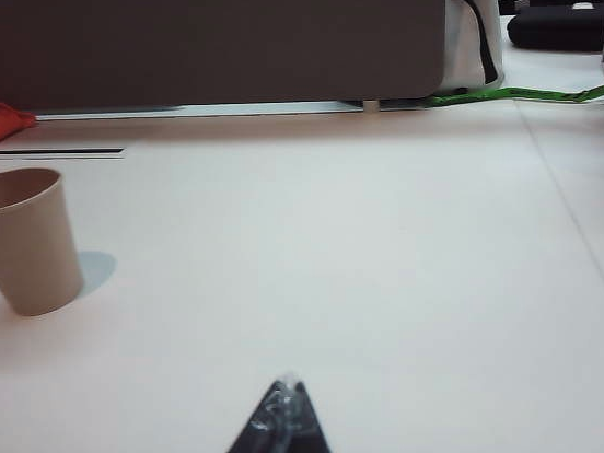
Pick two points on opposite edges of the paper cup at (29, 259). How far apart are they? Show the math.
Real size ≈ 11.1 cm
Edges: (10, 171), (41, 314)
Apparent size = √((41 − 10)² + (314 − 171)²) = 146 px
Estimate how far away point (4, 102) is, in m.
0.785
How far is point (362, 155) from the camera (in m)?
0.579
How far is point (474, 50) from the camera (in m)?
0.715
